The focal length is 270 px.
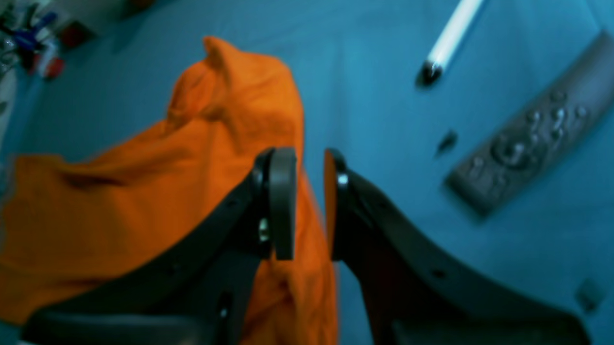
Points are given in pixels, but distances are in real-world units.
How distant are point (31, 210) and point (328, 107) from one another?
436 millimetres

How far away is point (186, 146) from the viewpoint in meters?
0.29

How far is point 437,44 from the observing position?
0.22 m

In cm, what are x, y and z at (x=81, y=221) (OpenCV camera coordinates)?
(-27.9, 6.1, 32.6)

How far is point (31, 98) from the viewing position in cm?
48.5

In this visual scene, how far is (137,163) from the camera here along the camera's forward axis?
0.990 ft

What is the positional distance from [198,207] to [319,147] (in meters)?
0.14

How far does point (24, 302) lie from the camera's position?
1.019ft

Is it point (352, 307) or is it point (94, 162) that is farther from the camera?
point (94, 162)

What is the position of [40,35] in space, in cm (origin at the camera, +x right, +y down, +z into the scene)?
(-54.8, -28.2, 53.7)

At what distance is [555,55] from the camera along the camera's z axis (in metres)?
0.19

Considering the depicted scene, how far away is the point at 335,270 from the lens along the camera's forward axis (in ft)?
0.70

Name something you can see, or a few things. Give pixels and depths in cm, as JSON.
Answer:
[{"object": "remote", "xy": [535, 143], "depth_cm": 17.3}]

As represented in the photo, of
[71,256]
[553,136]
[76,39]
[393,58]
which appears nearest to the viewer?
[553,136]

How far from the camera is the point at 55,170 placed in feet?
1.17

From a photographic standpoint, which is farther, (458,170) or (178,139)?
(178,139)

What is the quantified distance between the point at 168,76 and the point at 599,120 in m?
0.43

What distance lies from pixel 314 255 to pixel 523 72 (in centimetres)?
21.2
